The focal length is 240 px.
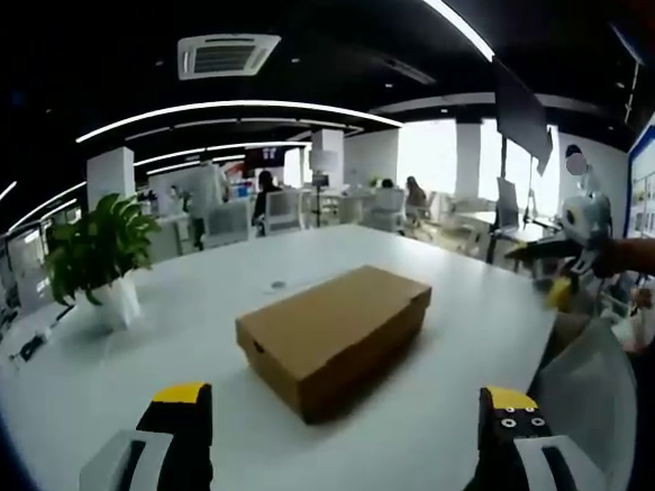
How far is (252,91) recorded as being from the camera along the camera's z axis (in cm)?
341.5

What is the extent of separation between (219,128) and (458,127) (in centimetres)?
540.0

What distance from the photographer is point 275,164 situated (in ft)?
10.357

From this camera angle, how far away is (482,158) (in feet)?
12.109

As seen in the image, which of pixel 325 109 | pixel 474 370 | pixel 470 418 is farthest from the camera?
pixel 325 109

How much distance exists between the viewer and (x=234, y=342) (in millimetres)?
403

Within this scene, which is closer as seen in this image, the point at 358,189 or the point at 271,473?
the point at 271,473

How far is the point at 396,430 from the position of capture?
216 millimetres

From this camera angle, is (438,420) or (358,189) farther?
(358,189)

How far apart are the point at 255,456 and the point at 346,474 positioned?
4.26 inches

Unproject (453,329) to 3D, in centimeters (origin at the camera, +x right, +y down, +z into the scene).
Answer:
(25.2, 16.4, 40.6)

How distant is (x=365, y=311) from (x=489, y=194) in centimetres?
466.5

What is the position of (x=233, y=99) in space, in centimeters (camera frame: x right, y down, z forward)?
(-161.4, -251.3, 324.9)

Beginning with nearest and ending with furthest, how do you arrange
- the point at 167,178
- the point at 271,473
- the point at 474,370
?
the point at 271,473, the point at 474,370, the point at 167,178

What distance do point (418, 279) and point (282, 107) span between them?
16.063ft

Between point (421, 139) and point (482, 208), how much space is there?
6.693 feet

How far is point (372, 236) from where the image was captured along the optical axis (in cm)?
113.1

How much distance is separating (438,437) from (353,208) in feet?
12.642

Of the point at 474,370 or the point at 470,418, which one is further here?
the point at 474,370

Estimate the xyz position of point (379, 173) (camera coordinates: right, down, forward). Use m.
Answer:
(1.256, -1.825, 5.684)

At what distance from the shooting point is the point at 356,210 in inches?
151.37

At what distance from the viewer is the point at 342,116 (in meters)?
5.028

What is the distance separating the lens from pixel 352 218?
4009 millimetres
